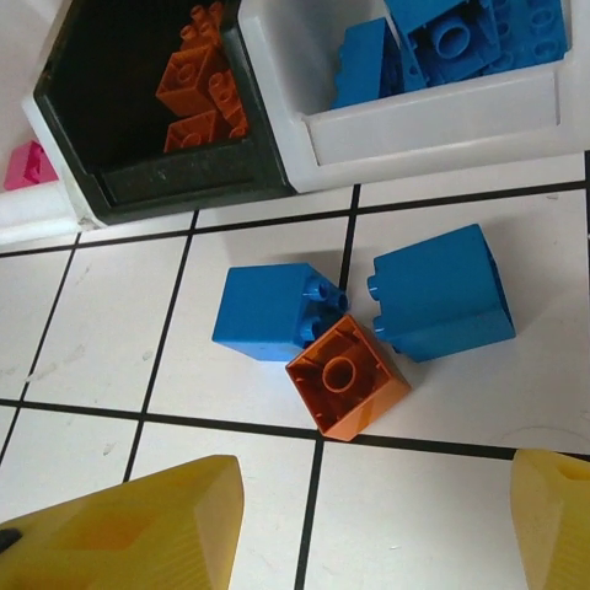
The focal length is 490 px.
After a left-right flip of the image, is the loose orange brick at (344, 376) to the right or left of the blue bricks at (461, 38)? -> right
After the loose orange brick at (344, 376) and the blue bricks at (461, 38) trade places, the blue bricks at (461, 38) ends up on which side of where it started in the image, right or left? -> left
